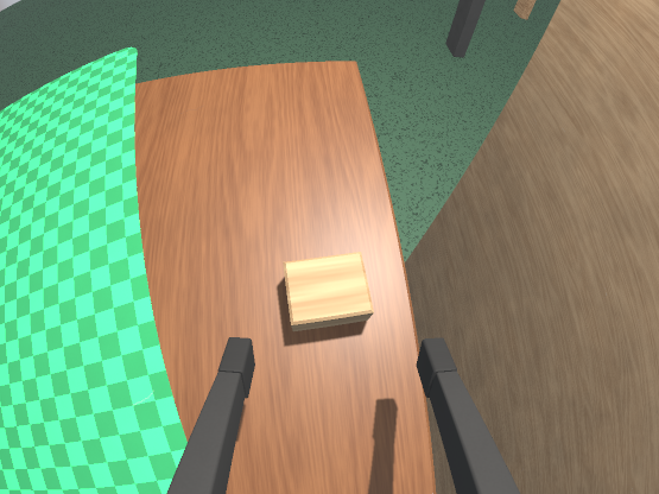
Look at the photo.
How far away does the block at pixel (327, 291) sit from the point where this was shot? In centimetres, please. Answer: I'd say 15.6 cm.
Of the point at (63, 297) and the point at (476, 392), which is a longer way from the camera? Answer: I think the point at (476, 392).
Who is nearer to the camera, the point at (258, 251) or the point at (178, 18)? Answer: The point at (258, 251) is closer.
